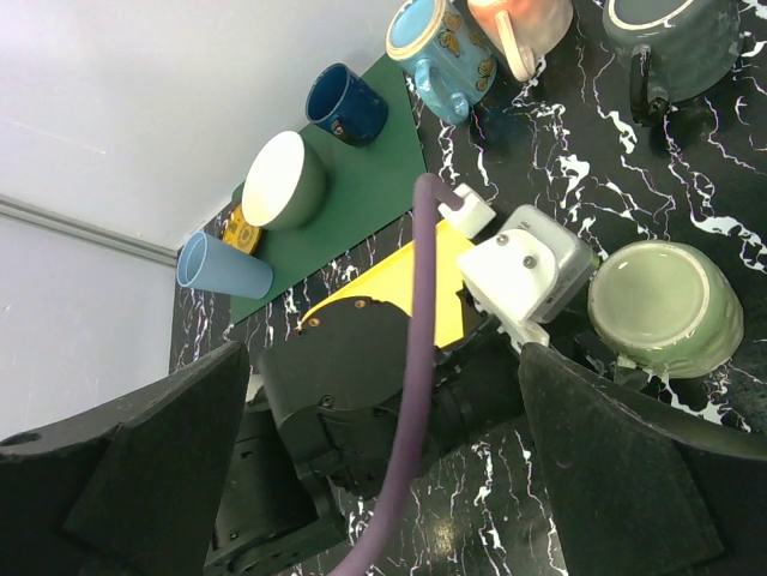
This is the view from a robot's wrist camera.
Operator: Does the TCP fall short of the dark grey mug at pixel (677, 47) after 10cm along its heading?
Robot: yes
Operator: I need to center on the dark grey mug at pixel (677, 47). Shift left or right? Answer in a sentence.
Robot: To center on the dark grey mug at pixel (677, 47), the arm must translate right.
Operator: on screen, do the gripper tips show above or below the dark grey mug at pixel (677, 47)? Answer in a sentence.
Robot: The gripper tips appear below the dark grey mug at pixel (677, 47) in the picture.
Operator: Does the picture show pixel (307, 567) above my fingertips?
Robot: No.
